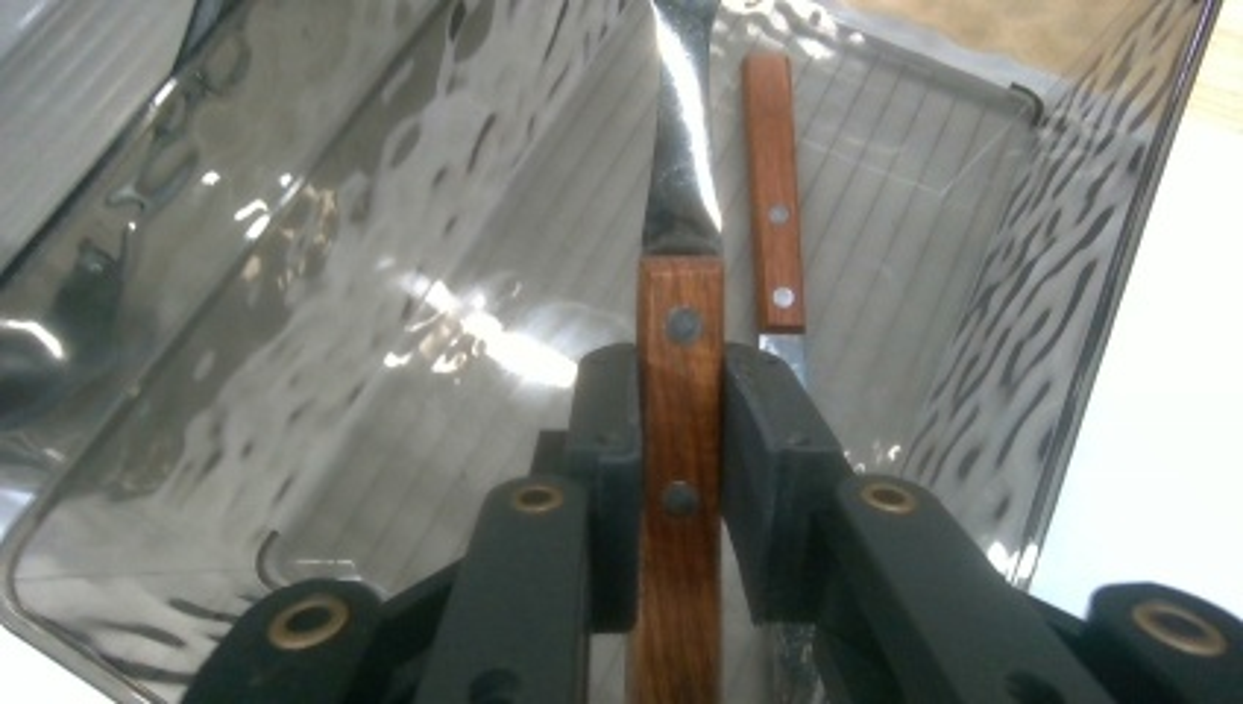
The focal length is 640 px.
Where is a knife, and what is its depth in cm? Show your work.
Pixel: (675, 365)
Edges: (637, 351), (722, 352)
Span in pixels = √((722 - 637)² + (352 - 351)²) = 85 px
Actual span ≈ 1.1 cm
Depth = focal length × actual span / span in pixels = 640 × 1.1 / 85 = 8.3 cm
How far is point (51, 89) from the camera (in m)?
0.227
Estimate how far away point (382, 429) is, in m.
0.187
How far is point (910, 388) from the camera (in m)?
0.190
